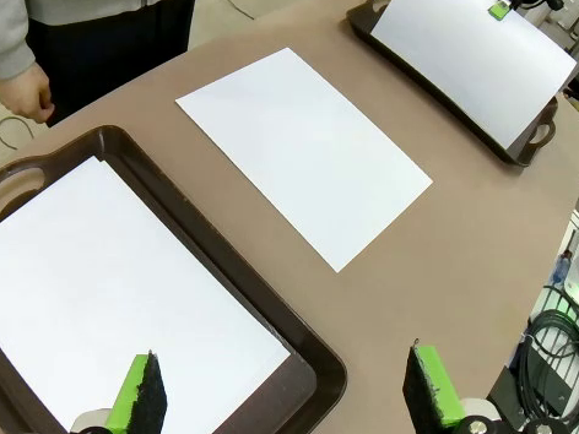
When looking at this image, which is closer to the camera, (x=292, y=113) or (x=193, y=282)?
(x=193, y=282)

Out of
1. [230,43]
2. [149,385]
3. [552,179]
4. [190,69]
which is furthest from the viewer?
[552,179]

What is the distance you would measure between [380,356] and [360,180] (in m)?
0.221

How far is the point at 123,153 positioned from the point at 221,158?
0.382ft

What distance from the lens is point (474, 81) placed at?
62.9 cm

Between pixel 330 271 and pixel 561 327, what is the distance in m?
0.536

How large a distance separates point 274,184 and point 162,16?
360 millimetres

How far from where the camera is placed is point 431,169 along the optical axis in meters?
0.602

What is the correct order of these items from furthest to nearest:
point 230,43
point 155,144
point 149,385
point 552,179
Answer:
point 552,179 > point 230,43 > point 155,144 > point 149,385

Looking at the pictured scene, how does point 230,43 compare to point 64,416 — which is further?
point 230,43

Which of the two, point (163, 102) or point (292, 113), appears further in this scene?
point (292, 113)

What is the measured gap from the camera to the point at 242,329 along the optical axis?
42.7cm

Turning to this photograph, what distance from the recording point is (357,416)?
1.378 ft

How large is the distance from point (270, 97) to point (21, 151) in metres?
0.330

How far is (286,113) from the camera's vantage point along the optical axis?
1.906 feet

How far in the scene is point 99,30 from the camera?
0.578 m

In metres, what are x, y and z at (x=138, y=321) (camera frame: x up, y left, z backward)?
(-0.101, 0.146, -0.403)

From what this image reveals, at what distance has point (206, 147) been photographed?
1.716ft

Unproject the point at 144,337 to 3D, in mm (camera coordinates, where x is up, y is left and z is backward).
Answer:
(-116, 138, -398)

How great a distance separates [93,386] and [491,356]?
449 millimetres

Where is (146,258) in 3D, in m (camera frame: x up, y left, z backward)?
(-0.042, 0.146, -0.436)

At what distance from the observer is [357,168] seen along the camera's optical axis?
0.567 metres

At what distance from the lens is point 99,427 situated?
0.092 metres
